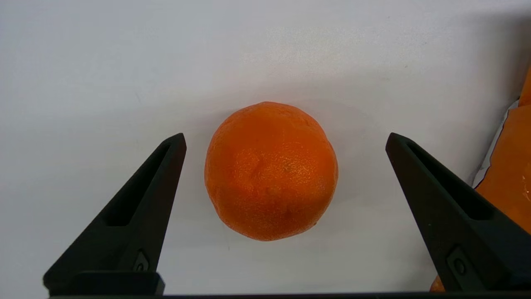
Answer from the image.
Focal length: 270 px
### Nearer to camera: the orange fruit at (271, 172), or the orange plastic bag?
orange fruit

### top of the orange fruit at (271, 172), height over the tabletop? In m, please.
0.074

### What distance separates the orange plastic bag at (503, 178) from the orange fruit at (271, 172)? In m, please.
0.152

